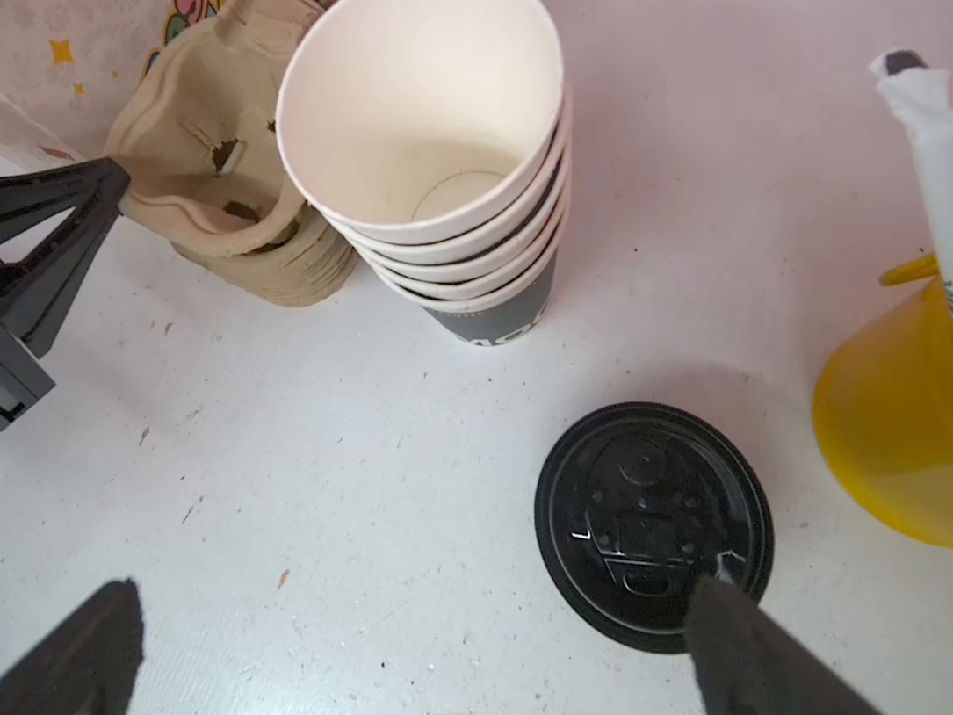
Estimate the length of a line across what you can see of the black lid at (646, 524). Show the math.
Real size ~ 9.2 cm
Edges: (557, 586), (743, 458)
Size in pixels = sqrt((743 - 557)**2 + (586 - 458)**2) = 226 px
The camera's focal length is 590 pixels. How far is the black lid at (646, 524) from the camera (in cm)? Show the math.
Distance from the camera = focal length * real size / size in pixels = 590 * 9.2 / 226 = 24.0 cm
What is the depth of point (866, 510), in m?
0.26
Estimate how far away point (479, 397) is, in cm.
32.3
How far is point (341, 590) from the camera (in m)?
0.31
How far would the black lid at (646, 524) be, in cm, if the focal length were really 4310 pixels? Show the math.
Distance from the camera = focal length * real size / size in pixels = 4310 * 9.2 / 226 = 175.5 cm
